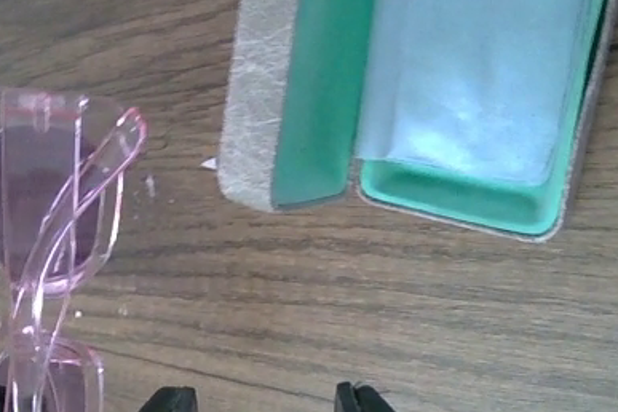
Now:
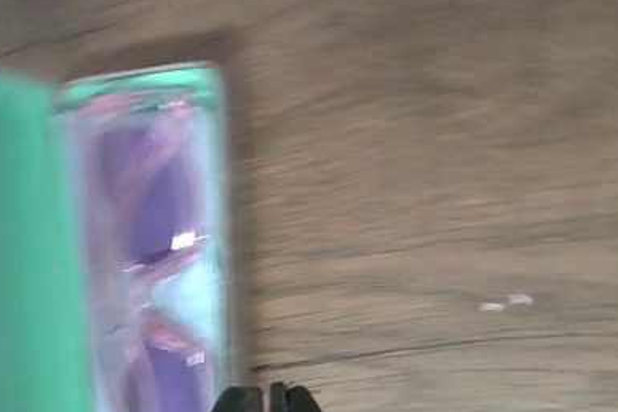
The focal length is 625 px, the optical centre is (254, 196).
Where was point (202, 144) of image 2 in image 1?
out of view
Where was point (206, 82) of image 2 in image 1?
out of view
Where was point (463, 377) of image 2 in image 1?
out of view
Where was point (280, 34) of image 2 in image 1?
out of view
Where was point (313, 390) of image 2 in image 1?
out of view
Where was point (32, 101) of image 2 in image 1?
out of view
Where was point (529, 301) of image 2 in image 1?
out of view
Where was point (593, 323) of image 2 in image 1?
out of view
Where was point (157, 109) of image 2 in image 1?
out of view
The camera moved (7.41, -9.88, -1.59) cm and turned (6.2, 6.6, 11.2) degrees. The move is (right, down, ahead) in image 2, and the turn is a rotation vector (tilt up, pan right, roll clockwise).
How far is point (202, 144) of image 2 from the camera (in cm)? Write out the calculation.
Match in image 1: out of view, so can't triangulate
Depth by eye ≈ 20.8 cm
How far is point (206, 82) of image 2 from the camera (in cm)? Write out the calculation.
Match in image 1: out of view, so can't triangulate
Depth by eye ≈ 20.0 cm
